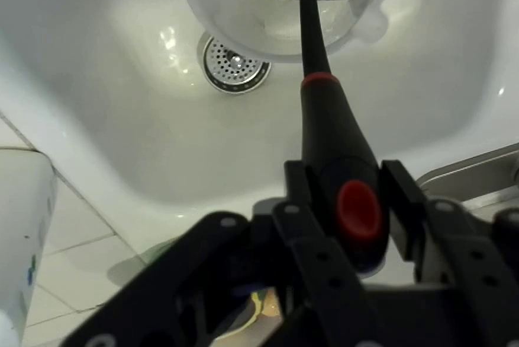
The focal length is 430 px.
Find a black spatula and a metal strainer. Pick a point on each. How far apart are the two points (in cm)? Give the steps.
Black spatula: at (335, 127), depth ≈ 17.6 cm
Metal strainer: at (235, 66), depth ≈ 50.8 cm
Offset across the image ≈ 10.3 cm
Depth offset = 50.8 - 17.6 = 33.2 cm
Distance = √(offset across the image² + depth offset²) = √(10.3² + 33.2²) = 34.8 cm
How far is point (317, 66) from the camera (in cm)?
22.4
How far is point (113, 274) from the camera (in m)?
0.467
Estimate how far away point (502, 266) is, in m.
0.094
